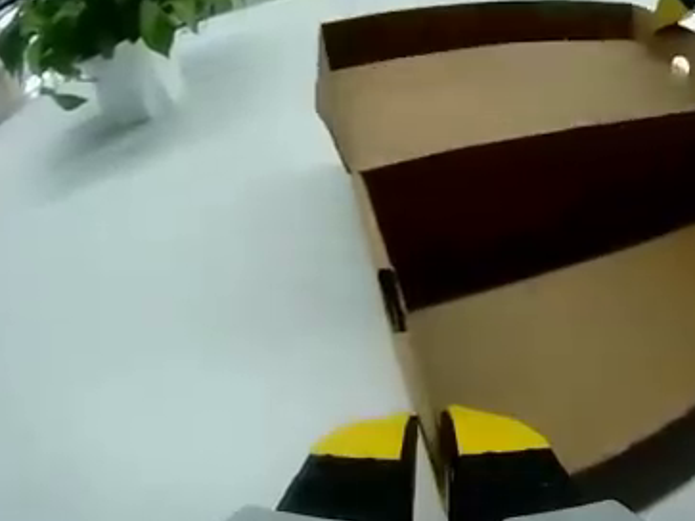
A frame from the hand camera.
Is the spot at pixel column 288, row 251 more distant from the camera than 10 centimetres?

yes

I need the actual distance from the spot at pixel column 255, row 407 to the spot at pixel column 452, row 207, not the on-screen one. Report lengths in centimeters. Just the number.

15.8

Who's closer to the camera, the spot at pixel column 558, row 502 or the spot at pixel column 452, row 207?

spot at pixel column 558, row 502

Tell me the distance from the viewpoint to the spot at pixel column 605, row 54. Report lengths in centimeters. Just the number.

24.8

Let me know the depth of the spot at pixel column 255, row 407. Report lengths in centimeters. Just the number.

22.2

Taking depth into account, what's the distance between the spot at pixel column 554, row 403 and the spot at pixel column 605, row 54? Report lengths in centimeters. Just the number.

27.5

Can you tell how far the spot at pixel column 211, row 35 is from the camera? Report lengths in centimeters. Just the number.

76.2

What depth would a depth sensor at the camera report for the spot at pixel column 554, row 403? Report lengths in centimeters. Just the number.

17.3

